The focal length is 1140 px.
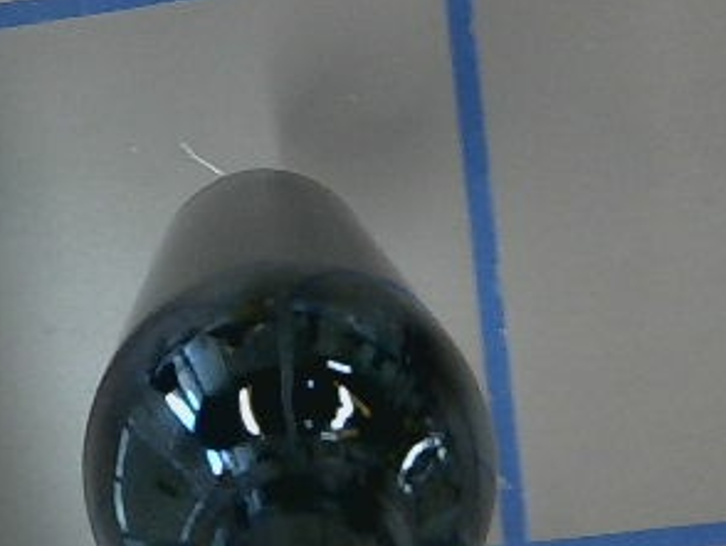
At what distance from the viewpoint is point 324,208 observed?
0.283 m

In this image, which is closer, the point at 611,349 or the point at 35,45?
the point at 35,45

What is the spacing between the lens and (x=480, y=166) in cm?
44.4

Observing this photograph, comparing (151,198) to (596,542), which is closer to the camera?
(151,198)

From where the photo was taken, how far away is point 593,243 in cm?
45.1

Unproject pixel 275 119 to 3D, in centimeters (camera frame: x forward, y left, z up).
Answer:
(43.8, 3.4, 5.9)

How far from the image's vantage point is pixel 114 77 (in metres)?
0.432

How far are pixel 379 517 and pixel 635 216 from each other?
303 mm

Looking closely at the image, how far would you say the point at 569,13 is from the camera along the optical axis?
43.6 centimetres

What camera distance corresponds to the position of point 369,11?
0.433 m

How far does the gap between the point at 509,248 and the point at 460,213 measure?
2.3cm

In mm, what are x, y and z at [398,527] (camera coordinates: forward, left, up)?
(176, -5, -38)

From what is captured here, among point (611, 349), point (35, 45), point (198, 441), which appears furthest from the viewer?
point (611, 349)

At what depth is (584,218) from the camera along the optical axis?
1.473ft

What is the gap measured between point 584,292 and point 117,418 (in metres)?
0.291

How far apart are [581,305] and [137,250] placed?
17.4cm

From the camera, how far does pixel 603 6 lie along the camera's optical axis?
0.436 m

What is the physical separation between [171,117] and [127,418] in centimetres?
26.2

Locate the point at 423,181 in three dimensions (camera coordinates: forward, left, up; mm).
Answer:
(444, -23, 35)

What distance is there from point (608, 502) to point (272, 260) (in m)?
0.297

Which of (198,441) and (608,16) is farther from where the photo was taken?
(608,16)

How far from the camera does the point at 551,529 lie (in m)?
0.468

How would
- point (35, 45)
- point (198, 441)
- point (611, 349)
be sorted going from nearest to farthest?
point (198, 441), point (35, 45), point (611, 349)
